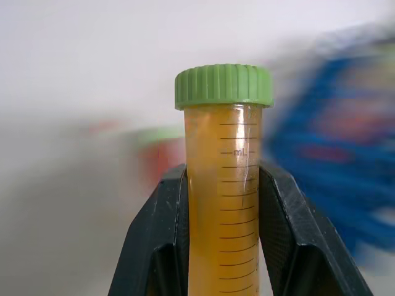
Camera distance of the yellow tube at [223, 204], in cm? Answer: It's roughly 8.0 centimetres from the lens.
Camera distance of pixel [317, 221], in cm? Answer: 6.2 centimetres from the camera.
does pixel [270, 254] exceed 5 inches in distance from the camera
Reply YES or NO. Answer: NO.
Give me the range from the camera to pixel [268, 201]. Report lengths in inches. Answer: Approximately 3.0 inches.
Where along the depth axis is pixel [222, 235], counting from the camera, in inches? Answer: About 3.2 inches.
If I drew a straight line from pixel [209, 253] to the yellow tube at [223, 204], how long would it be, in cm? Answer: The distance is about 1.9 centimetres.
